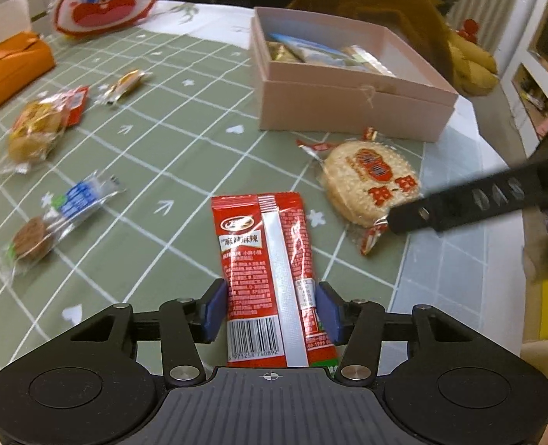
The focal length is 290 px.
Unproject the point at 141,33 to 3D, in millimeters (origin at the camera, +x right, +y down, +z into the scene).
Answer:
(-226, -324, 383)

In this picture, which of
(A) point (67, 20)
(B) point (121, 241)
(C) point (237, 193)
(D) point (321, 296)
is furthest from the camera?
(A) point (67, 20)

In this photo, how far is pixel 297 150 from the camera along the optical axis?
24.1 centimetres

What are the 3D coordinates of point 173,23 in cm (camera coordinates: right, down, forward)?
(-18.1, -35.9, 41.3)

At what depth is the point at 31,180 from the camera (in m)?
0.193

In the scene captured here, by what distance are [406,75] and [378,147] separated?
0.172 metres

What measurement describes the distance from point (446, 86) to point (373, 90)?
11.0 centimetres

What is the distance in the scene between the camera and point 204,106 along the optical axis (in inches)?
10.54

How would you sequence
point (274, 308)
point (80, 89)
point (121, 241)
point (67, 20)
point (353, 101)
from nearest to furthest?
point (274, 308)
point (121, 241)
point (353, 101)
point (80, 89)
point (67, 20)

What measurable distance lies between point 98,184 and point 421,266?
255 mm

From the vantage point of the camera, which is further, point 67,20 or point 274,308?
point 67,20

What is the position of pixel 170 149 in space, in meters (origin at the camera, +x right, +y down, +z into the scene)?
(-0.086, -0.061, 0.228)

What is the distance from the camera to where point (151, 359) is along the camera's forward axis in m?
0.137

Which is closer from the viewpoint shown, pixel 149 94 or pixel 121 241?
pixel 121 241

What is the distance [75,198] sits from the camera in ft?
0.602

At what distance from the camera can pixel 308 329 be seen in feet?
0.461

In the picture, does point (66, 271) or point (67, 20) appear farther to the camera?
point (67, 20)

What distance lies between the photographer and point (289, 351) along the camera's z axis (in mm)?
135

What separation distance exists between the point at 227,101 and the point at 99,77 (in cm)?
19.1

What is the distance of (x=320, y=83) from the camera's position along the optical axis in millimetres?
215

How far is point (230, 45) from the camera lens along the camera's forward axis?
14.21 inches

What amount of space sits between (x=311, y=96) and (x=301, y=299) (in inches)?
6.46

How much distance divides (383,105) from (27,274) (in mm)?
323
